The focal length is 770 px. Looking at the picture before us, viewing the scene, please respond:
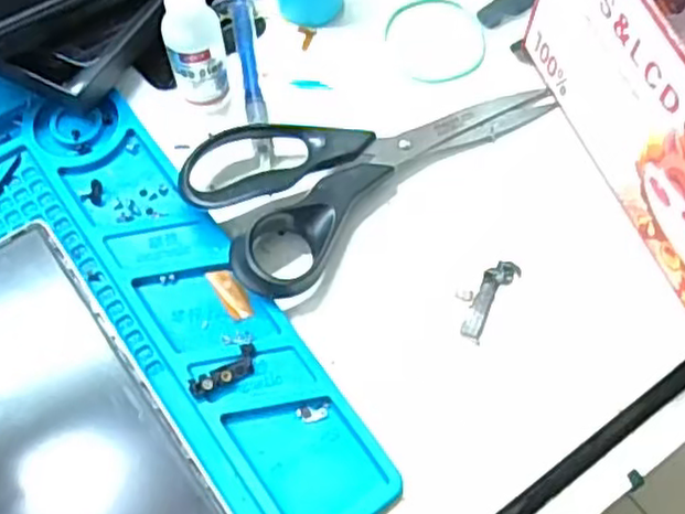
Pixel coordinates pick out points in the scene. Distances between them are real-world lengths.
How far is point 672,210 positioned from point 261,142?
0.585 ft

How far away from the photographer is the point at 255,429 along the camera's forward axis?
304 millimetres

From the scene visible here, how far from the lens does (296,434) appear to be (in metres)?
0.30

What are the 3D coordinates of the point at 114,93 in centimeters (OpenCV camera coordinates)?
(-10.9, -7.8, 36.8)

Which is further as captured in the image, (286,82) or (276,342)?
(286,82)

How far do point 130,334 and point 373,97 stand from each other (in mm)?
160

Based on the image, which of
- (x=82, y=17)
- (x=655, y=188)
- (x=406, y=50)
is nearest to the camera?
(x=655, y=188)

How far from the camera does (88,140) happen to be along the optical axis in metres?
0.36

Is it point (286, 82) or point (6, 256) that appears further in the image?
point (286, 82)

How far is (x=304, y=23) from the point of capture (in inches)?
15.58

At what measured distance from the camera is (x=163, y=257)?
33.4cm

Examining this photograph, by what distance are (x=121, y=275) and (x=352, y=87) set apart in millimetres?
144

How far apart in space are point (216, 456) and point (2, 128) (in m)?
0.19

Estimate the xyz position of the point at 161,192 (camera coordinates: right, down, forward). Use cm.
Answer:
(-8.2, -2.9, 34.9)

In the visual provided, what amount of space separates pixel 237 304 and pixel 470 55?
0.17 metres

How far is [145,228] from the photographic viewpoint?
1.118 ft

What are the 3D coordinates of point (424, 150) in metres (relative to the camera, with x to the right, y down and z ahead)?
(0.037, -0.049, 0.355)

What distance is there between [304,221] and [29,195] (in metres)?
0.13

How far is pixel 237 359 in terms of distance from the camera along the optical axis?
1.018ft

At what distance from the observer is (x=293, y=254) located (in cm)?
33.8

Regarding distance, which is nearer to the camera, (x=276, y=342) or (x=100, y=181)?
(x=276, y=342)

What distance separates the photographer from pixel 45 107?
36.1cm

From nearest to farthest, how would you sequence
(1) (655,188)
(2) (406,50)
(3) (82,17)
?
(1) (655,188) → (3) (82,17) → (2) (406,50)
